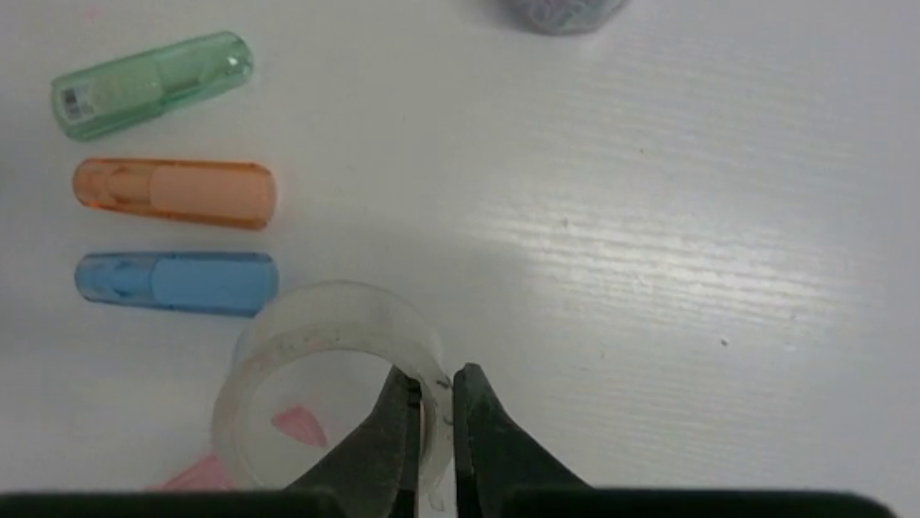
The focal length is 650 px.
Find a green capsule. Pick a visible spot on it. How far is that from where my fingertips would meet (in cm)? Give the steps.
Where the fingertips would meet: pixel (437, 380), depth ≈ 14.9 cm
Green capsule: pixel (98, 100), depth ≈ 26.3 cm
Forward = object depth − fingertip depth = 26.3 − 14.9 = 11.4 cm
Right of the fingertips ≈ -14.0 cm
Down from the fingertips ≈ -9.6 cm
Straight-line distance = √(forward² + right² + down²) = √(11.4² + (-14.0)² + (-9.6)²) = 20.4 cm
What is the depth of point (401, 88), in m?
0.266
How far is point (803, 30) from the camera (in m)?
0.254
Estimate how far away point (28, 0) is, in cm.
27.8
